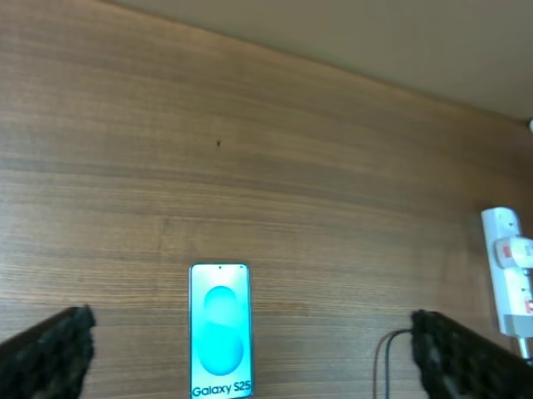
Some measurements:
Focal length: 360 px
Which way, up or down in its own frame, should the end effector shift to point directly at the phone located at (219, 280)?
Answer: You'd move down.
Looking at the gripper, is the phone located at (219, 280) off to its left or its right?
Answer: Pretty sure it's left.
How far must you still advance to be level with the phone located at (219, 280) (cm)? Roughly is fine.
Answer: Around 26 centimetres to go.
